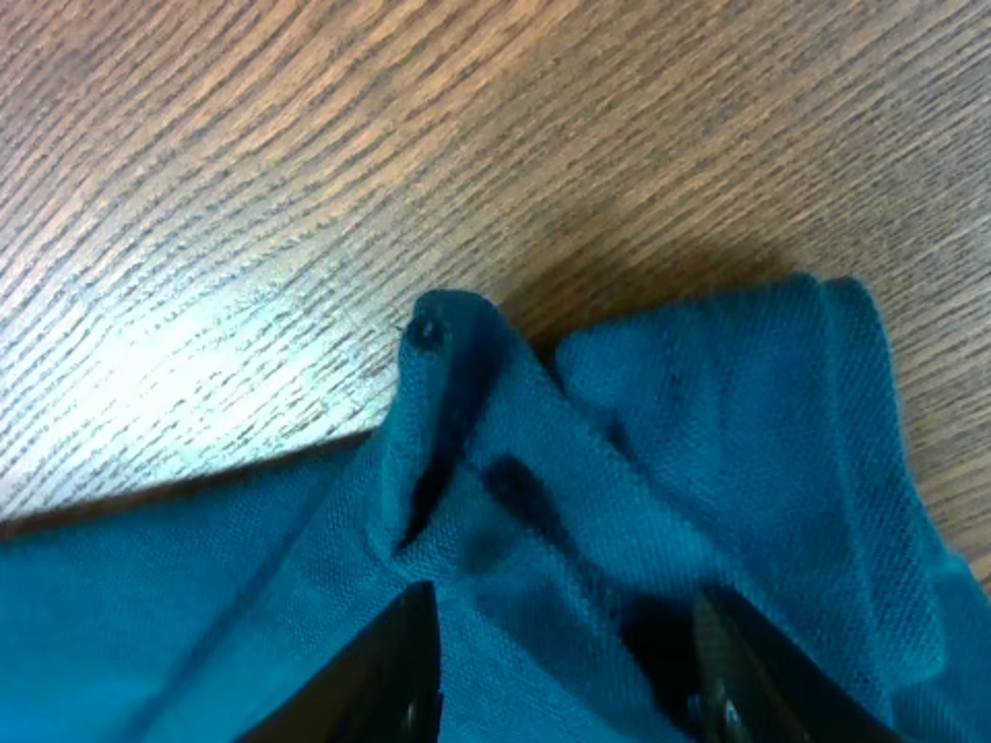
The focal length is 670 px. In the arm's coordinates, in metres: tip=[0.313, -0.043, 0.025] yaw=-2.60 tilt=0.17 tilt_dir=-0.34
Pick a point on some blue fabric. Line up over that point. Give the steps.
Blue fabric: pixel (645, 471)
Going straight down, the gripper lands at: (590, 562)
Gap right in the image: about 0.008 m
Gap up in the image: about 0.014 m
Image right, in the arm's axes = (cos(yaw), sin(yaw)) = (cos(-2.60), sin(-2.60)) = (-0.857, -0.516)
Image up, in the arm's axes = (-sin(yaw), cos(yaw)) = (0.516, -0.857)
Move = gap right * image right + gap up * image up = 0.008 * (-0.857, -0.516) + 0.014 * (0.516, -0.857) = (0.000, -0.016) m
Target = tip + move = (0.313, -0.043) + (0.000, -0.016) = (0.313, -0.059) m
Length of the move = sqrt(0.000^2 + (-0.016)^2) = 0.016 m
Lined up to begin with (within 0.02 m)? 0.016 < 0.02, so yes
